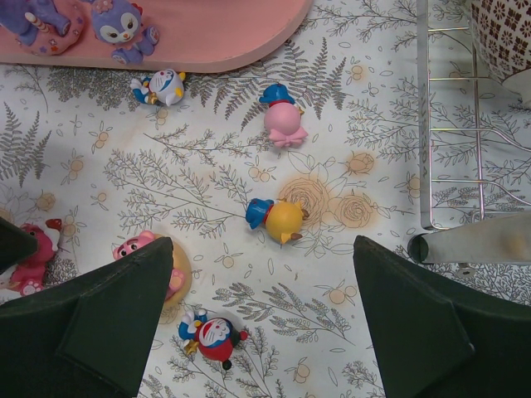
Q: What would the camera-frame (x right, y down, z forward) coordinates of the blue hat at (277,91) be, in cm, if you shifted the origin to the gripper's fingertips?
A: (1.1, -10.9, 11.4)
